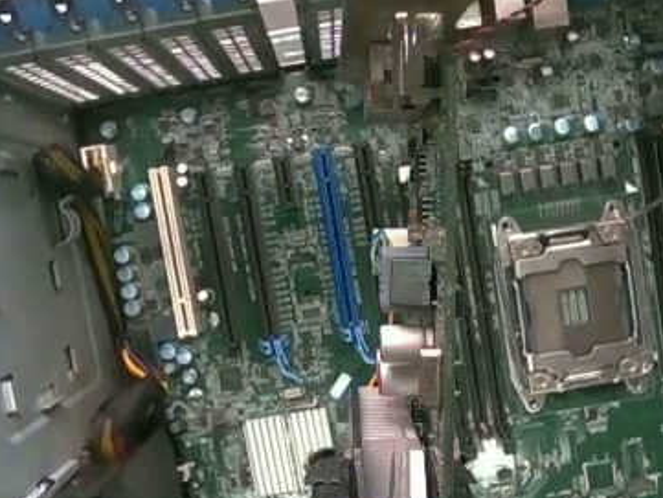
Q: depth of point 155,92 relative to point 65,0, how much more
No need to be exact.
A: 4 inches.
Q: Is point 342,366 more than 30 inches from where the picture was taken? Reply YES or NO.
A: NO.
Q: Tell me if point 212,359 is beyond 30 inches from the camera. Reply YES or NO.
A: NO.
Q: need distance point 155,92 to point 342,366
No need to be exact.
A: 7 inches.
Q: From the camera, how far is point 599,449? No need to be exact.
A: 15 inches.
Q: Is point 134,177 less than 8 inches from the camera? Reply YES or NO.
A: NO.
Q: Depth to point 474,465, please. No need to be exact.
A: 15 inches.
